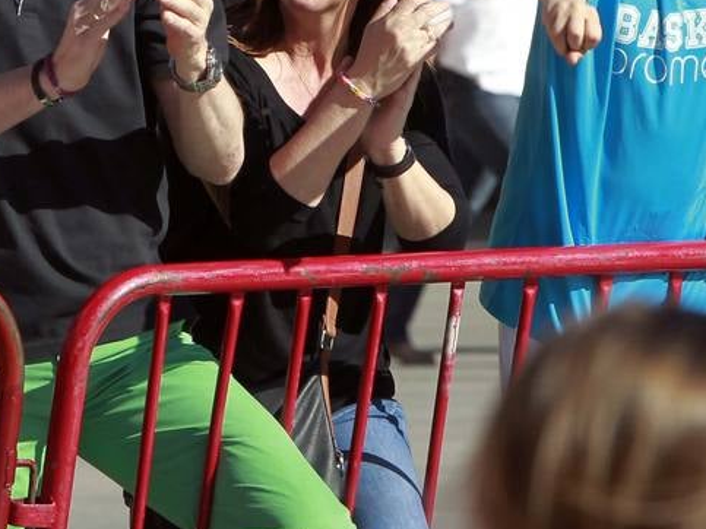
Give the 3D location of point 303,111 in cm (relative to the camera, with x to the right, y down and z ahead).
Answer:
(-9, -28, 1096)

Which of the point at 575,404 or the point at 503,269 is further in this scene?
the point at 503,269

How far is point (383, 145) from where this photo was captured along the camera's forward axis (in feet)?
35.4

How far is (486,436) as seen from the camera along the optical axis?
4.60m

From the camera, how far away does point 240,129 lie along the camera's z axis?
10622 mm

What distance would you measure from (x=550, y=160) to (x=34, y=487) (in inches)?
46.1

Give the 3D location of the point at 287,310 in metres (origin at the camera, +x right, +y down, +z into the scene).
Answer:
(-0.12, 0.08, 10.58)

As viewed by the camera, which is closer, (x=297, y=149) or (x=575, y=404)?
(x=575, y=404)

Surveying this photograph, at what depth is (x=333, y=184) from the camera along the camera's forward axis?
1097 centimetres

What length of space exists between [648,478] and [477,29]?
17.6 metres

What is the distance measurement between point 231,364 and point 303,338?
24 centimetres

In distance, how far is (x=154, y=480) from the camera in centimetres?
1042

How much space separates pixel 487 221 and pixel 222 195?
16.8 m

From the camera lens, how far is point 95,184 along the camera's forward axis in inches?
429

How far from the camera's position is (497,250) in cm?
1053

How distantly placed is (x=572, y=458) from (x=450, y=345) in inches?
254

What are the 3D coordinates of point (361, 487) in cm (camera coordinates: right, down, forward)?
(2, 40, 1071)

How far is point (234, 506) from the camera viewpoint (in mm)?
10198

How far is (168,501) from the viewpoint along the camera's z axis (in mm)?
10392

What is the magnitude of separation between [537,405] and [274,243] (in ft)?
21.2
